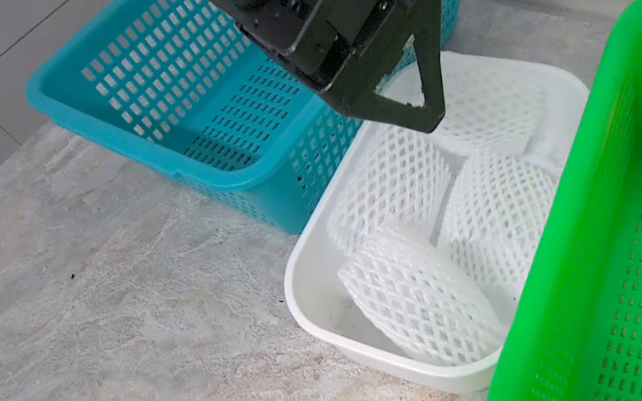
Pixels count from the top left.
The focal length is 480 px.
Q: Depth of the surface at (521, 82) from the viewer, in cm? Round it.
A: 38 centimeters
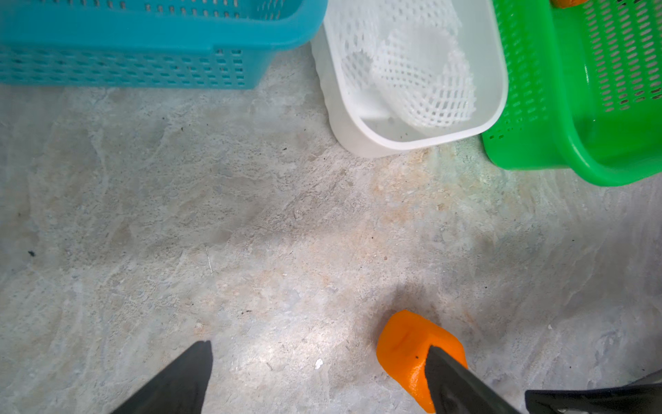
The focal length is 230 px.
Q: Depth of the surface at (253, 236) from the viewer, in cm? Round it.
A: 21 centimeters
